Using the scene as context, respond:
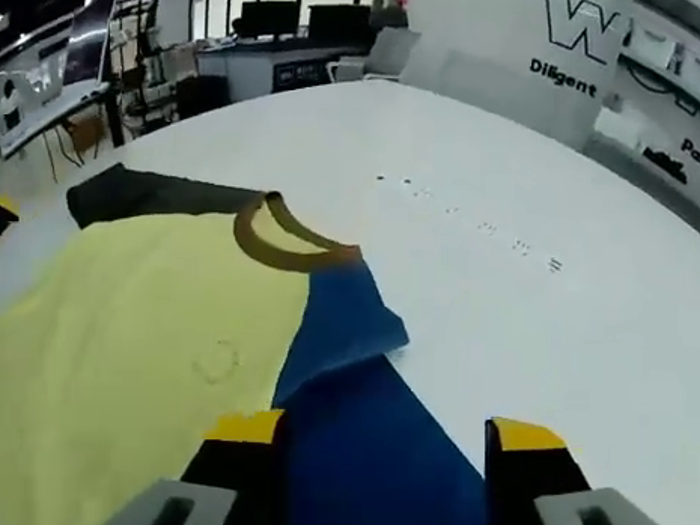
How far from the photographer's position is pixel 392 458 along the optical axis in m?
0.15

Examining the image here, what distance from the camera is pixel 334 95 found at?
697 mm

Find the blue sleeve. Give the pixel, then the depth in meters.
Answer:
(363,440), 0.155 meters

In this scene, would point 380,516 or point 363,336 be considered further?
point 363,336

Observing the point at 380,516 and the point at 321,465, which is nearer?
the point at 380,516

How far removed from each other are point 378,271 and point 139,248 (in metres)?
0.23

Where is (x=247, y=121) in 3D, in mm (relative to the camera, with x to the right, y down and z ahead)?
(-197, -266, 536)

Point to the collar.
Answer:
(289, 236)

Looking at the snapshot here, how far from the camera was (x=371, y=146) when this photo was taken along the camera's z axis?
0.46 metres

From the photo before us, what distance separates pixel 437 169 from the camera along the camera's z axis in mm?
419

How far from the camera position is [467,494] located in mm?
129

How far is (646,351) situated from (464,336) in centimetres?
20.9

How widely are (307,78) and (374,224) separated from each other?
2.13 m

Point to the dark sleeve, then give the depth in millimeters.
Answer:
[121, 194], 325 millimeters

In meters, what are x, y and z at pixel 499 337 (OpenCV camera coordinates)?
(0.112, 0.057, 0.216)

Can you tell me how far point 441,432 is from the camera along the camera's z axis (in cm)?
16.0

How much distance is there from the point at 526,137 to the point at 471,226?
1.627 feet

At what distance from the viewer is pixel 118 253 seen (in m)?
0.24

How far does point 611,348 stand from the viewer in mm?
205

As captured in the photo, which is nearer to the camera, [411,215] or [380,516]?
[380,516]
